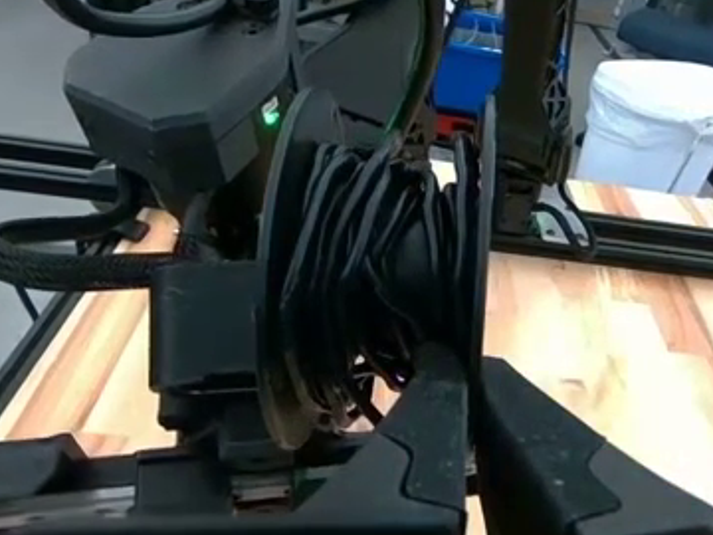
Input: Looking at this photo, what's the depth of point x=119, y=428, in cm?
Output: It's 42.7 centimeters away.
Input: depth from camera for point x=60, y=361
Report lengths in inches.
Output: Its depth is about 18.4 inches.
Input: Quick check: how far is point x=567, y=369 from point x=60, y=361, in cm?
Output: 38.2 centimeters
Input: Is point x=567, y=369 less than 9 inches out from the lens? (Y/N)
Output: N.
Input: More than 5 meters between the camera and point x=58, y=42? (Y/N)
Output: N.
